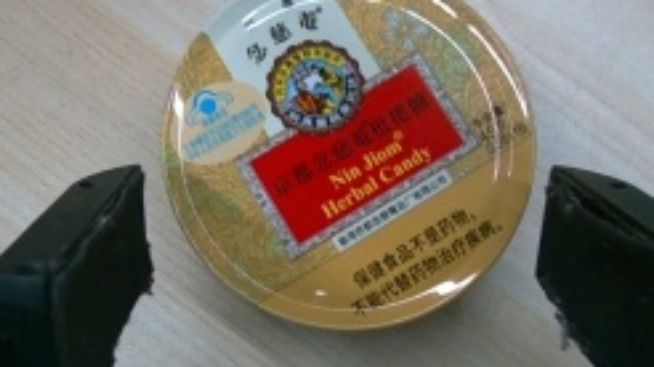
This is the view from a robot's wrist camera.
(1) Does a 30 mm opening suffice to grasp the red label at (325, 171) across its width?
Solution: yes
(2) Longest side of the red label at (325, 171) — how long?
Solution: 36 mm
